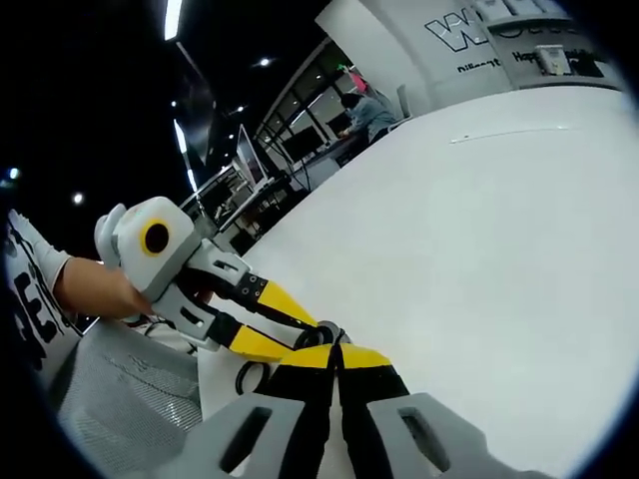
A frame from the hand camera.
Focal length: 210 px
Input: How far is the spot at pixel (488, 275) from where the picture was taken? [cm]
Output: 10.9 centimeters.
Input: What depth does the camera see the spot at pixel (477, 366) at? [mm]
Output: 73 millimeters.
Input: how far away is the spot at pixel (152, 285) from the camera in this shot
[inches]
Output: 4.5 inches.
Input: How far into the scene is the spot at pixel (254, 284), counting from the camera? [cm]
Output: 15.1 centimeters.
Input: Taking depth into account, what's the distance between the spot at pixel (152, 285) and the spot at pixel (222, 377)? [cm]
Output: 13.9 centimeters.
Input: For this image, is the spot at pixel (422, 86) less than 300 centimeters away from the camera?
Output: Yes.
